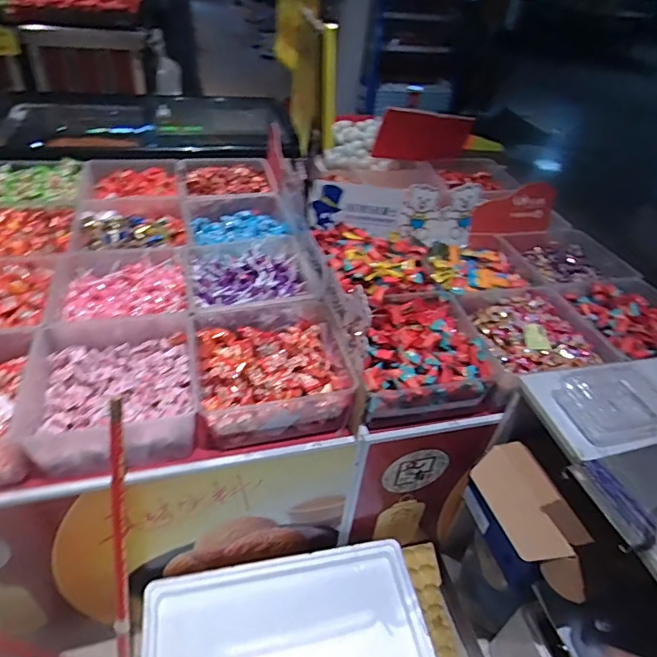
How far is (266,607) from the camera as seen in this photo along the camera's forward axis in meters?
1.111

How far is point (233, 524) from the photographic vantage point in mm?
1096

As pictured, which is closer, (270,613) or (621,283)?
(270,613)

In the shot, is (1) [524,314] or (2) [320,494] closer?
(2) [320,494]

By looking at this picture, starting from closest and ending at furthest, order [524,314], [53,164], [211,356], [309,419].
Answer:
[309,419], [211,356], [524,314], [53,164]

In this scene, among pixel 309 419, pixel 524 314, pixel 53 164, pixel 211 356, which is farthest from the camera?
pixel 53 164

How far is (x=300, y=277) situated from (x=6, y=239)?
2.610 ft

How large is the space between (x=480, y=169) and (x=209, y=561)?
1.735m

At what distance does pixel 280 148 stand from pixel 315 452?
100.5 cm

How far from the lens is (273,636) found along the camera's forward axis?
1.085 m

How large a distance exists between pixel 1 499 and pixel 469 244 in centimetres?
134.1

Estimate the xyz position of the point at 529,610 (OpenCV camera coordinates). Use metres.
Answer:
(0.423, 0.592, 1.037)

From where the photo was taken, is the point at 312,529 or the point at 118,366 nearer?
the point at 118,366

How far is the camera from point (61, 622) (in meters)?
1.105

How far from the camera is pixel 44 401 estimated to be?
0.948m

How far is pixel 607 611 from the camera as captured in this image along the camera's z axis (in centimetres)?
85.2

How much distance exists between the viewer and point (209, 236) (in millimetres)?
1524

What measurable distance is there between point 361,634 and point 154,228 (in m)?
1.164

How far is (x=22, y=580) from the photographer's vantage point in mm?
1066

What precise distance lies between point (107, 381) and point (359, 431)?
530mm

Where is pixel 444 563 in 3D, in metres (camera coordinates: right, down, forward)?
(0.328, 0.669, 1.402)

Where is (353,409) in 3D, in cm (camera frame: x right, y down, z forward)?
(5.1, 16.4, 100.2)

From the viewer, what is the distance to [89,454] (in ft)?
2.927
